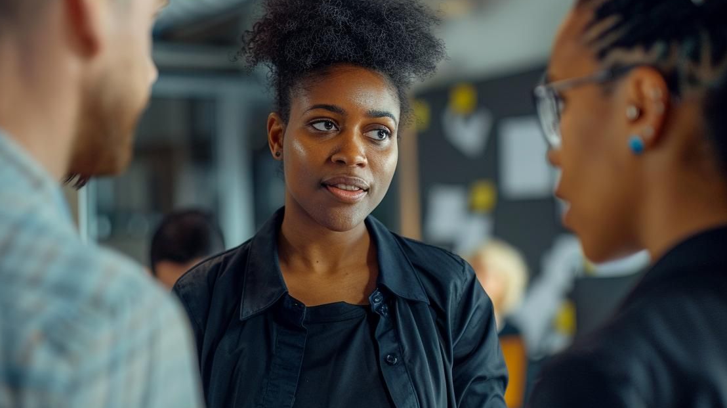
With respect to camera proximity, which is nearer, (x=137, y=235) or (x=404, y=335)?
(x=404, y=335)

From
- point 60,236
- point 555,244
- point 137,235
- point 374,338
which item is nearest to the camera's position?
point 60,236

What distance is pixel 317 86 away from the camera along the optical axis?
1754 millimetres

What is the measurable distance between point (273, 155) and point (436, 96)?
3.56m

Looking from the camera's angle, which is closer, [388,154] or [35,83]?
[35,83]

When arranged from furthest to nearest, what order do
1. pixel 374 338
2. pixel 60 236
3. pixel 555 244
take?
pixel 555 244 > pixel 374 338 > pixel 60 236

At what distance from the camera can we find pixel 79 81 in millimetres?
846

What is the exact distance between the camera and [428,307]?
1704 millimetres

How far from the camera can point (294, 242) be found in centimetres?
179

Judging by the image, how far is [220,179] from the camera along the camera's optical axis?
789 centimetres

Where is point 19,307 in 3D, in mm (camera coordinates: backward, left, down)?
(-725, 279, 84)

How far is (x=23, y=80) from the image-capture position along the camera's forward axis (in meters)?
0.82

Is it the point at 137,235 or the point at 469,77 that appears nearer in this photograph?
the point at 469,77

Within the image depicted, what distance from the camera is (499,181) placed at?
16.0ft

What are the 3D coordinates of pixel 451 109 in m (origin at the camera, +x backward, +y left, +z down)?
(-5.21, -0.51, -0.55)

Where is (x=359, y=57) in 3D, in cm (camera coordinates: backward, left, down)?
(-178, 1, -29)

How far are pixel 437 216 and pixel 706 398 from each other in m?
4.47

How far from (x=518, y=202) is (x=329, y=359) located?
3240 millimetres

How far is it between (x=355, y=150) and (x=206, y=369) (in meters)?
0.49

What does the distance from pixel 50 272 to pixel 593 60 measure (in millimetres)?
592

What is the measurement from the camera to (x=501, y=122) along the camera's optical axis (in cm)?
484

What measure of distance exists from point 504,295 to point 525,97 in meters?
1.16

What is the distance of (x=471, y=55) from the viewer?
16.7 ft
